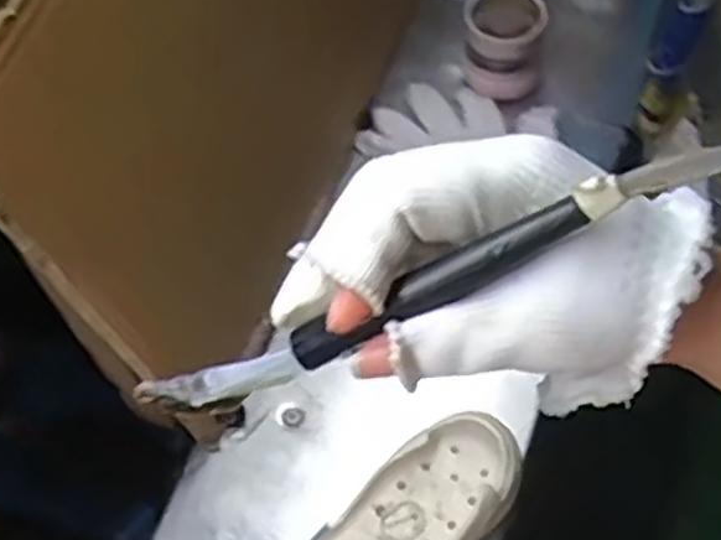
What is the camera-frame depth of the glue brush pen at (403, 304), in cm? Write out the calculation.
Edges: (163, 404), (637, 192)
Physical size across the view: about 16.1 cm
Size in the image = sqrt((637 - 163)^2 + (404 - 192)^2) = 519 px
Focal length: about 930 px
Depth = focal length * physical size / size in the image = 930 * 16.1 / 519 = 28.8 cm
